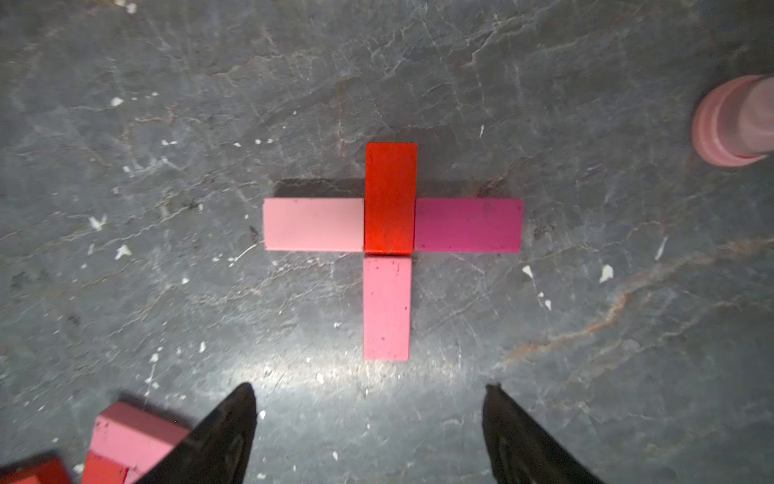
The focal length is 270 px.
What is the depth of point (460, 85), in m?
0.159
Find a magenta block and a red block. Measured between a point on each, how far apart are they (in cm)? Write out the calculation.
Magenta block: pixel (470, 226), depth: about 15.5 cm
Red block: pixel (390, 199), depth: about 15.5 cm
Offset across the image: about 4.8 cm
Depth offset = 15.5 - 15.5 = 0.0 cm
Straight-line distance = sqrt(offset across the image^2 + depth offset^2) = sqrt(4.8^2 + 0.0^2) = 4.8 cm
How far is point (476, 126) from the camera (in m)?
0.162
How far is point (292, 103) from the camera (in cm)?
16.6
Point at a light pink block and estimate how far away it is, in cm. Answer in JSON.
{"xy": [313, 226], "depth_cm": 16.0}
